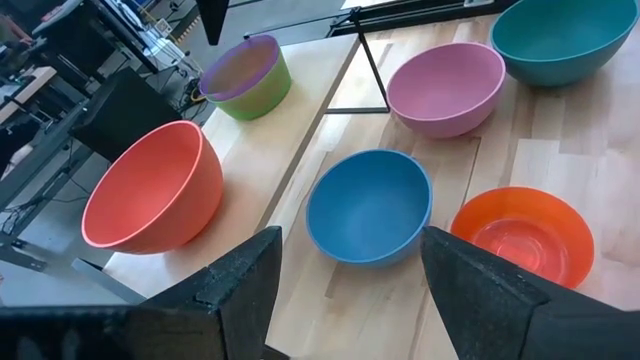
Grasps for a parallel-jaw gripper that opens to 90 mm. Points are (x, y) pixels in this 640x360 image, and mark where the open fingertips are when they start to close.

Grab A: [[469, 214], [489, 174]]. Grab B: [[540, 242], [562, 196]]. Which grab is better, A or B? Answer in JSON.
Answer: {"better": "B", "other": "finger_hits_object"}

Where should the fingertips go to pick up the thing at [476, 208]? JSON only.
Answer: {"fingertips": [[530, 237], [556, 193]]}

